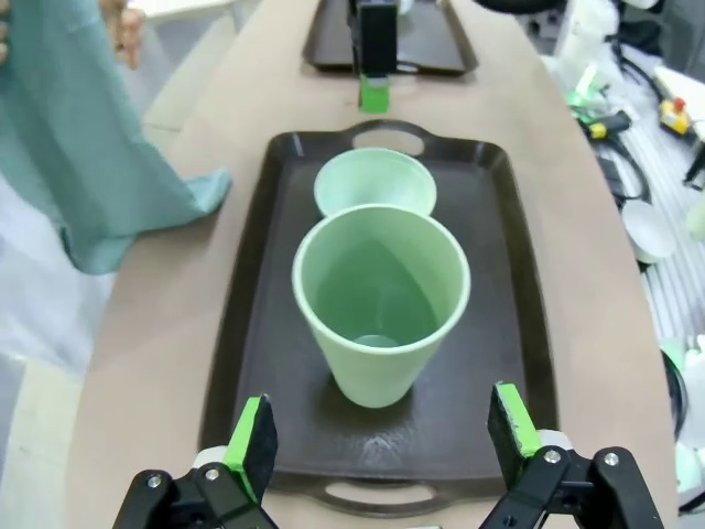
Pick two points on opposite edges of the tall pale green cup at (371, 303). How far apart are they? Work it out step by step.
Physical span: about 8.5 cm
Edges: (313, 333), (465, 257)
Span in pixels = sqrt((465 - 313)^2 + (333 - 257)^2) = 170 px
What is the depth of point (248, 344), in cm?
34.8
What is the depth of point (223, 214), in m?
0.432
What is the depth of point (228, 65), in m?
0.614
